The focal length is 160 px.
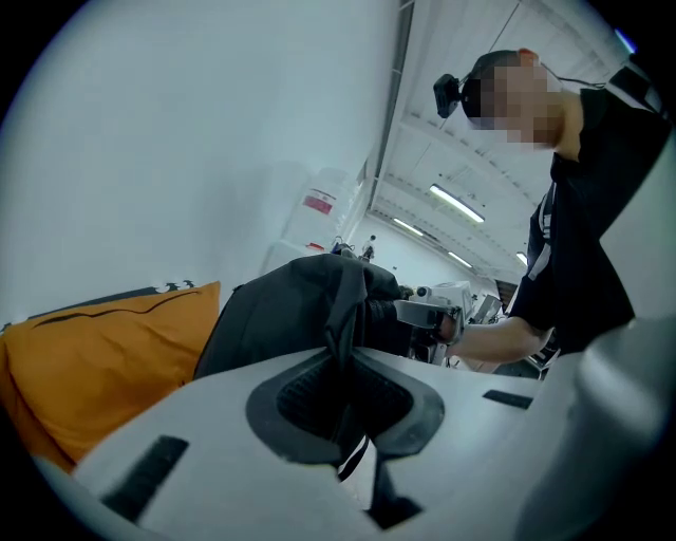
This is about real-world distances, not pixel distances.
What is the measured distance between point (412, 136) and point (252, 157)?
2.41m

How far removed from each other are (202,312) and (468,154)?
8.809 feet

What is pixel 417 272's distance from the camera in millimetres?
4952

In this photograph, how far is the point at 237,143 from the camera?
1.161 ft

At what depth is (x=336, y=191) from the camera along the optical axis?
77.3 centimetres

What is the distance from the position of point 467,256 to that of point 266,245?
5751 mm

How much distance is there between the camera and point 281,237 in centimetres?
90.3

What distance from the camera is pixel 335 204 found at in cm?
78.7

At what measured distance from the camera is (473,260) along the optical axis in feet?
14.01

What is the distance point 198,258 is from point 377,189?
4.14 metres

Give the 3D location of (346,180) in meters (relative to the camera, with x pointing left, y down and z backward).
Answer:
(-0.048, -0.479, -0.774)

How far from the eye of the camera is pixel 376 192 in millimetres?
3945

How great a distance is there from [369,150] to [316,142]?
1373 millimetres

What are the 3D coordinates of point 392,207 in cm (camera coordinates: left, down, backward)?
(-167.6, -195.6, -459.0)

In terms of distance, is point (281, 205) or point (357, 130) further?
point (357, 130)

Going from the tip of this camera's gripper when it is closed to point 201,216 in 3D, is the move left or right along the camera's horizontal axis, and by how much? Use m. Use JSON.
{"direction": "left", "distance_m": 0.418}

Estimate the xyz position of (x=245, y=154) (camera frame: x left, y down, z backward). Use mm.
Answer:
(299, -377, -408)

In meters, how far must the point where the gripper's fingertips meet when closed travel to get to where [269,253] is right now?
0.85

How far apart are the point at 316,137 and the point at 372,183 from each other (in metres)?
3.29

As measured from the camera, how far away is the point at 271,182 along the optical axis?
0.60m

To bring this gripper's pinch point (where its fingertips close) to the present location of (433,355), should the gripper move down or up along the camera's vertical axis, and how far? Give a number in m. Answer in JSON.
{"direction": "down", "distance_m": 0.075}

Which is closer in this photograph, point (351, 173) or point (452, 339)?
point (452, 339)

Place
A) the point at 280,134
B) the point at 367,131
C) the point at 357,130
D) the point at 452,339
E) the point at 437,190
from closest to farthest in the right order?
1. the point at 452,339
2. the point at 280,134
3. the point at 357,130
4. the point at 367,131
5. the point at 437,190

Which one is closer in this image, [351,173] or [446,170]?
[351,173]

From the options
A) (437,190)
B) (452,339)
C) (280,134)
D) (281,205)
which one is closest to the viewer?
(452,339)

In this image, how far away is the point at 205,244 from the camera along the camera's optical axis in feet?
1.46

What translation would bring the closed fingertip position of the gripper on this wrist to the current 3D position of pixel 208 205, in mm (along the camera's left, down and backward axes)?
(401, -253, -278)
